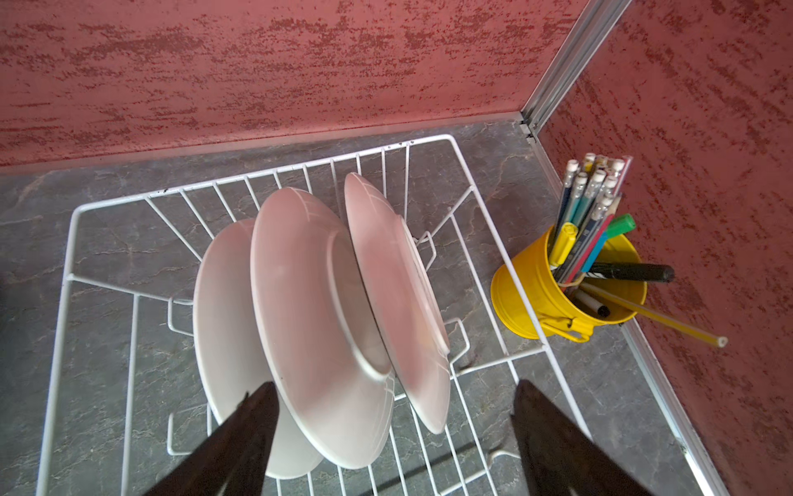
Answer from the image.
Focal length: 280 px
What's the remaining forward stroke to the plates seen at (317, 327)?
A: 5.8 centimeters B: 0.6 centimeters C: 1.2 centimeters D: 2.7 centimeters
A
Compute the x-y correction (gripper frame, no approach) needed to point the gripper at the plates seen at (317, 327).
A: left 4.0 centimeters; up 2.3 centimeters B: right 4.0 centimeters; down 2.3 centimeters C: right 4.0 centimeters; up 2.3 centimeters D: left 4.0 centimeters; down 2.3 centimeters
D
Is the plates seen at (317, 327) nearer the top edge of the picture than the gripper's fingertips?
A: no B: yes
B
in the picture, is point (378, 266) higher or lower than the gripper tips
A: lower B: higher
B
